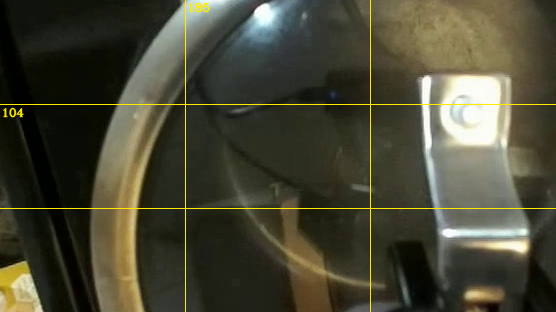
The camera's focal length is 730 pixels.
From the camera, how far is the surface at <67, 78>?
about 0.333m

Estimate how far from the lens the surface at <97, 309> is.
about 0.366m

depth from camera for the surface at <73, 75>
about 0.332m

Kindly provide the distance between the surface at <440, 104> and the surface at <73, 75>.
about 0.209m

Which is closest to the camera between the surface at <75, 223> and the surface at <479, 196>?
the surface at <479, 196>

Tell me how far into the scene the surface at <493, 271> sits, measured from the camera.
about 0.142m

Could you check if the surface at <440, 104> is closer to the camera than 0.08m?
no

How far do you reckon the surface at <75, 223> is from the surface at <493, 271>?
about 0.251m

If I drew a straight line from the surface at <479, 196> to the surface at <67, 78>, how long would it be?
about 0.230m

